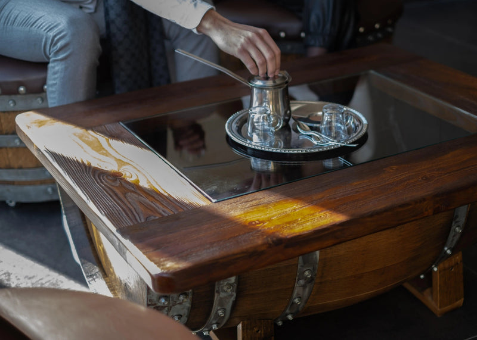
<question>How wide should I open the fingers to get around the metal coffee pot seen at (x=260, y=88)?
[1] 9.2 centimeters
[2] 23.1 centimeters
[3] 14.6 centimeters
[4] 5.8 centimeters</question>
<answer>[1] 9.2 centimeters</answer>
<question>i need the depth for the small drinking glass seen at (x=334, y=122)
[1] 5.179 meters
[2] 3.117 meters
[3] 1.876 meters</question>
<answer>[3] 1.876 meters</answer>
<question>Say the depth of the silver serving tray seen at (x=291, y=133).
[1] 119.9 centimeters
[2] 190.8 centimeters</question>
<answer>[2] 190.8 centimeters</answer>
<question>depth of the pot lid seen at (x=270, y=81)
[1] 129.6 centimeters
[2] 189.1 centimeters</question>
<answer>[2] 189.1 centimeters</answer>
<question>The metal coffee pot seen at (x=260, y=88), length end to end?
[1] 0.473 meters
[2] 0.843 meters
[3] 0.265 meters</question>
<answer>[3] 0.265 meters</answer>
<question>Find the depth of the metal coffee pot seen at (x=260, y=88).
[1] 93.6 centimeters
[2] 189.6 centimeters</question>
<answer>[2] 189.6 centimeters</answer>
